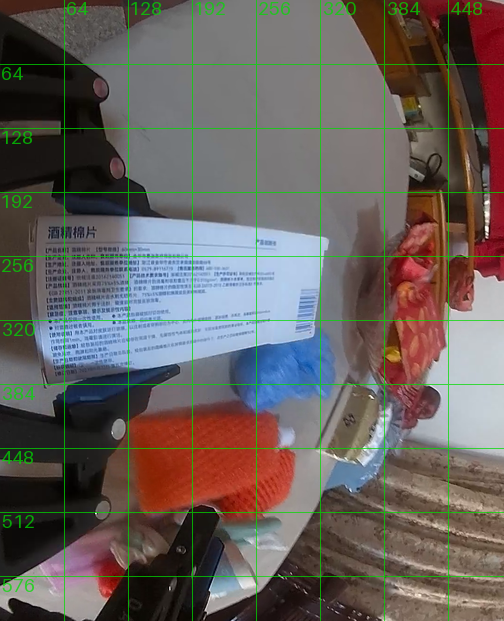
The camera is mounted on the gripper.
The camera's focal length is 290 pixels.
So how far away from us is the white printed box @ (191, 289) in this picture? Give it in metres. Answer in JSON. {"result_m": 0.103}
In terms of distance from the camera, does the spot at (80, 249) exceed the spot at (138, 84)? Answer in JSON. {"result": false}
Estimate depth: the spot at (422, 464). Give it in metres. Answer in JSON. {"result_m": 1.815}
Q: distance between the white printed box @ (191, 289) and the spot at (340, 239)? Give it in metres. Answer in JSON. {"result_m": 0.302}
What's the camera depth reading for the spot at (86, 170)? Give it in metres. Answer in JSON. {"result_m": 0.062}
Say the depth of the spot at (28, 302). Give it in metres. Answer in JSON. {"result_m": 0.119}
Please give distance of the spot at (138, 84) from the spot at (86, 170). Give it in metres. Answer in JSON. {"result_m": 0.141}
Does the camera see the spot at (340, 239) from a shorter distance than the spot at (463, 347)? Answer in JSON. {"result": true}
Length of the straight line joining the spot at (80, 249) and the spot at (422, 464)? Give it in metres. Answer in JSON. {"result_m": 2.621}
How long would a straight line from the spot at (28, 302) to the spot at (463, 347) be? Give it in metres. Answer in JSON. {"result_m": 2.049}
